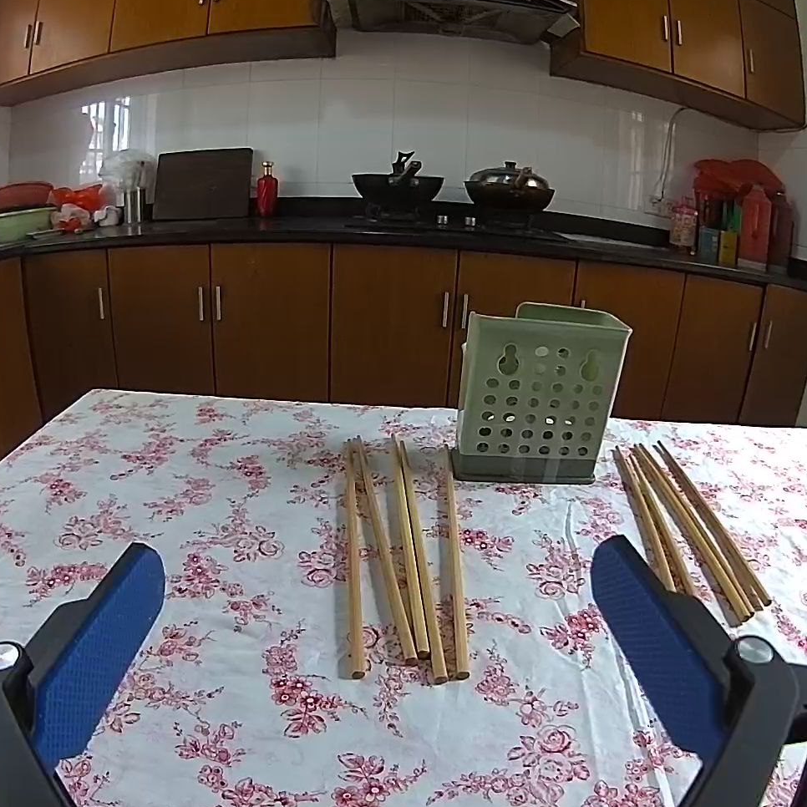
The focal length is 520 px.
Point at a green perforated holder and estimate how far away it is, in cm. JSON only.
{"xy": [535, 398], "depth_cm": 39.9}
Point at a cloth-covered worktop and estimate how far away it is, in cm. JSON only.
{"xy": [214, 732], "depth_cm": 19.2}
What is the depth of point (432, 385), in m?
1.628
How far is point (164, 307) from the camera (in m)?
1.538
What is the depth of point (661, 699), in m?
0.071
